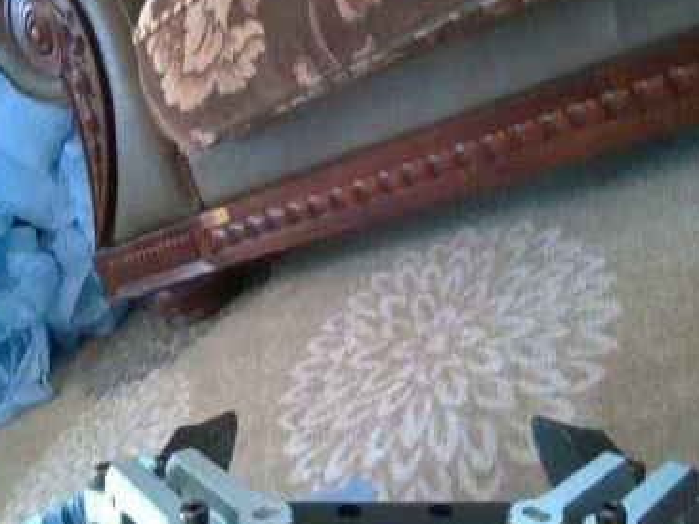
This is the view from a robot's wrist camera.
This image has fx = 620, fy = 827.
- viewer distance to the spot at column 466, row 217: 101.1 cm
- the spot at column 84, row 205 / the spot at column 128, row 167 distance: 31.0 cm
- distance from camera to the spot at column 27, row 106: 145.8 cm
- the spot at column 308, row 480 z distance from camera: 72.9 cm
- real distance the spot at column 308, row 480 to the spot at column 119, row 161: 57.5 cm
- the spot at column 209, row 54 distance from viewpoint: 83.9 cm
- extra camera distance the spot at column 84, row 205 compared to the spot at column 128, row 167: 24.9 cm
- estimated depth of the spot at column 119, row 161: 105.9 cm
